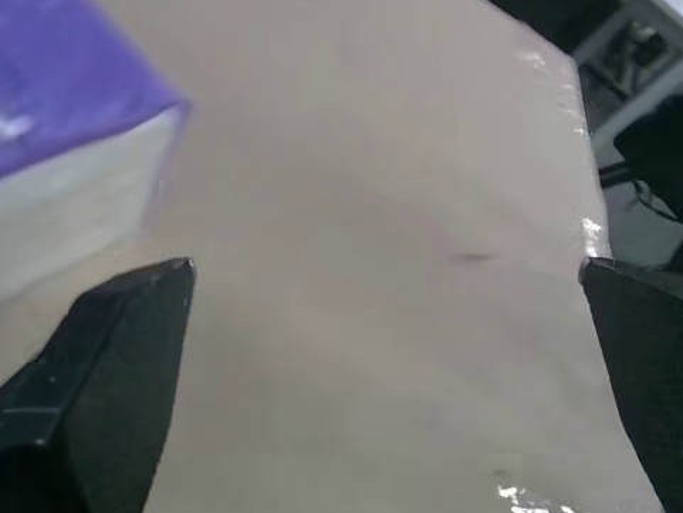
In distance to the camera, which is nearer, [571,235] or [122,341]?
[122,341]

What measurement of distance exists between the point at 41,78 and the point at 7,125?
0.017 meters

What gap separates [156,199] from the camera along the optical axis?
17.2 cm

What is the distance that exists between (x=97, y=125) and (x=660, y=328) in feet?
0.370

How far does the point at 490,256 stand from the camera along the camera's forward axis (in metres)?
0.255

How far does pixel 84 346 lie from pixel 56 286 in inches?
3.85

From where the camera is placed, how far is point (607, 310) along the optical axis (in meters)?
0.094

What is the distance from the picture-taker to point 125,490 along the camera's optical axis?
0.071 meters

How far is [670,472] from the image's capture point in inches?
2.95

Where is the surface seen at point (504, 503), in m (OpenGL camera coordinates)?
(0.054, -0.081, -0.184)

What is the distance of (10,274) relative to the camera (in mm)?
133

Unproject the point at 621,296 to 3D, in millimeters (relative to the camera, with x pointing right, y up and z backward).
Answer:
(44, -6, -89)

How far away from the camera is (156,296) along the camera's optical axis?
0.269ft

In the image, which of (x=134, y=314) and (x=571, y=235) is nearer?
(x=134, y=314)

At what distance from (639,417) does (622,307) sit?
1.7cm

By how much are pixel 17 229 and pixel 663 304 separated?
12.5 centimetres

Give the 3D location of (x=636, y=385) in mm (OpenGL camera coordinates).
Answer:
(43, -19, -82)

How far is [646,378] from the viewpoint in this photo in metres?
0.079

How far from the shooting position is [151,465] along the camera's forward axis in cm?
8.0

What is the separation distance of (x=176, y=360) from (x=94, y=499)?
32 millimetres
